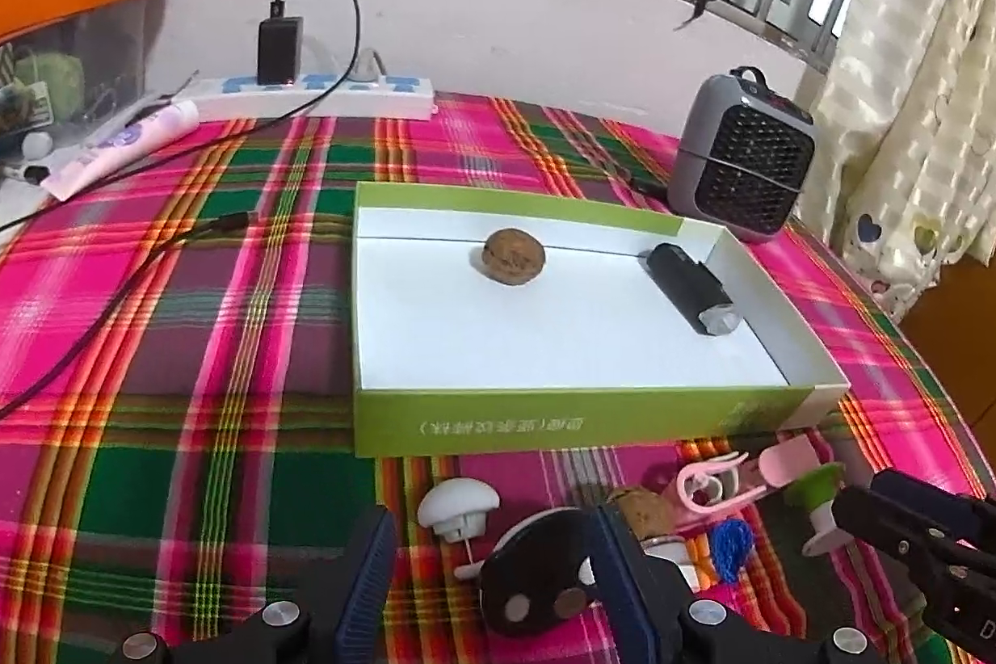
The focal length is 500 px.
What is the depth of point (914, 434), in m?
0.26
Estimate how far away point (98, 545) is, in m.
0.12
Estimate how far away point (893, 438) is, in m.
0.25
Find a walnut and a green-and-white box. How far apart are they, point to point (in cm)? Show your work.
Walnut: pixel (512, 254), depth: about 24.1 cm
Green-and-white box: pixel (579, 356), depth: about 23.1 cm
Gap in the image plane: about 6.0 cm
Depth gap = 24.1 - 23.1 = 1.0 cm
Distance = sqrt(gap in the image plane^2 + depth gap^2) = sqrt(6.0^2 + 1.0^2) = 6.1 cm
